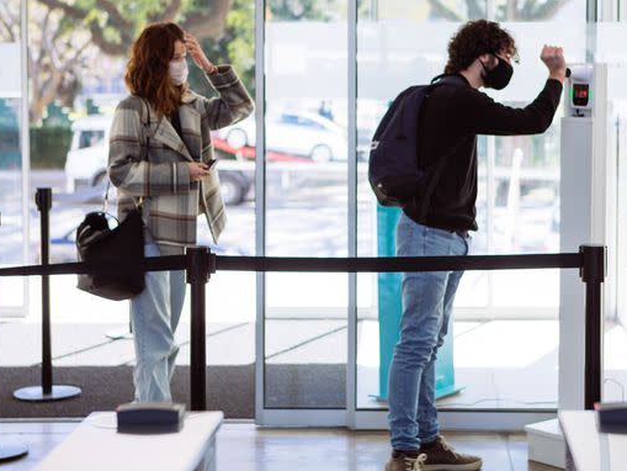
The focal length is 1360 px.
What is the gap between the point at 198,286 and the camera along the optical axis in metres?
3.97

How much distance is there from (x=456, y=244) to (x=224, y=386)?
240 centimetres

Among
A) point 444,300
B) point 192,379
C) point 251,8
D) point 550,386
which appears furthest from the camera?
point 251,8

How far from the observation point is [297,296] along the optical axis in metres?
5.83

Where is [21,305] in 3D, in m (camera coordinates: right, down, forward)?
(-1.94, 0.46, 9.15)

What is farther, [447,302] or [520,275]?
[520,275]

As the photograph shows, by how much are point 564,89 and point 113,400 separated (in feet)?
8.81

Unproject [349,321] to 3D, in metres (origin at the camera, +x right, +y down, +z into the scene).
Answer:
(0.15, 0.37, 5.81)

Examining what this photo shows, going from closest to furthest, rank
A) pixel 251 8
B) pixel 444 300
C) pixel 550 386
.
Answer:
pixel 444 300, pixel 550 386, pixel 251 8

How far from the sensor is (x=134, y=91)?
4.97m

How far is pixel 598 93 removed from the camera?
16.7 ft

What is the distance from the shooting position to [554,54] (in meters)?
4.80

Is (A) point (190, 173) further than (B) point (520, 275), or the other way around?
(B) point (520, 275)

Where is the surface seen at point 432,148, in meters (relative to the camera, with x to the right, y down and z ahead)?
(0.41, -0.30, 4.62)

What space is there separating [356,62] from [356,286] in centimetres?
95

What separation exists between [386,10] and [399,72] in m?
0.26

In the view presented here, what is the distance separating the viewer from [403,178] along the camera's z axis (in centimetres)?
460

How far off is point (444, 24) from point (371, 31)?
0.31 m

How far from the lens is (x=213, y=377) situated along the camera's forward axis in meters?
7.01

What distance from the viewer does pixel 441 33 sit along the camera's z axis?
5.65m

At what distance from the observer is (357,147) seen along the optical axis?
5.74 metres

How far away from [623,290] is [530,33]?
1754 mm

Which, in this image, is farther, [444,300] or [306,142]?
[306,142]
